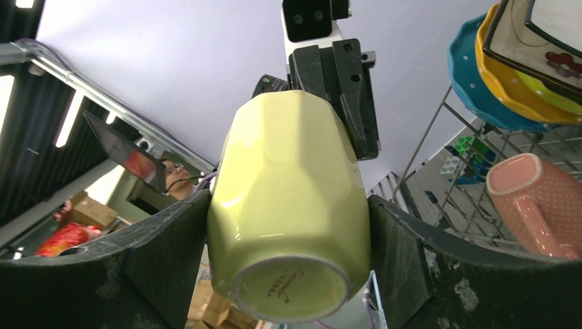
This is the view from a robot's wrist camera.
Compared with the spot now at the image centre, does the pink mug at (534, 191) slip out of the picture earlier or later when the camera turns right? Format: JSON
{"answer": "later"}
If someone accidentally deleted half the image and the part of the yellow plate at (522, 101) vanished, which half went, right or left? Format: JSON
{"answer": "right"}
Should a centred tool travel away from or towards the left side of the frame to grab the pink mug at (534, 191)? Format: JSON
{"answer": "away from"}
